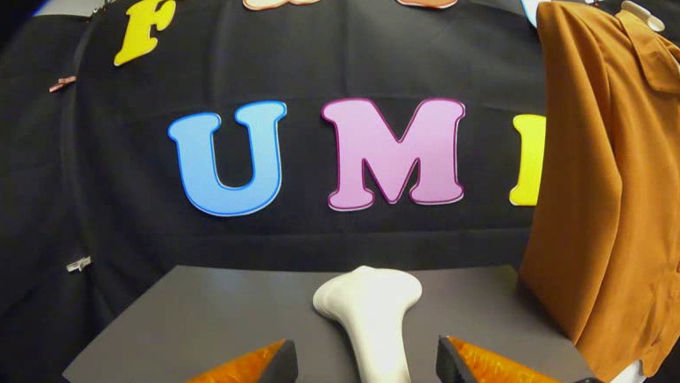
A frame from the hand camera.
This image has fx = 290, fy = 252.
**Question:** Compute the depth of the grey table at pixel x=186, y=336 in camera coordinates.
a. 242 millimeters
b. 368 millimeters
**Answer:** a. 242 millimeters

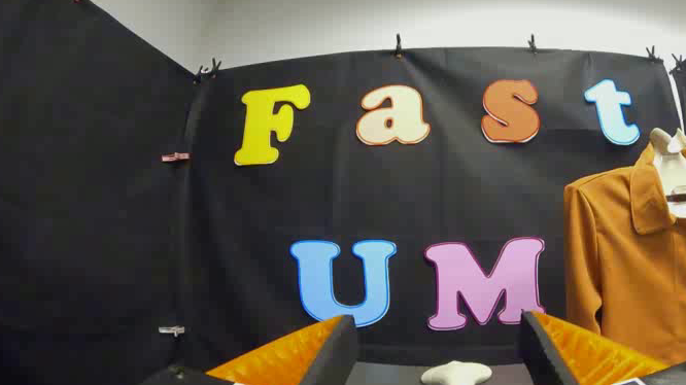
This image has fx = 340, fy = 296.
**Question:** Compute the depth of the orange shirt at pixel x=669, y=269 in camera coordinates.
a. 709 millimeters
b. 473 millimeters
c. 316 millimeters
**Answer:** c. 316 millimeters

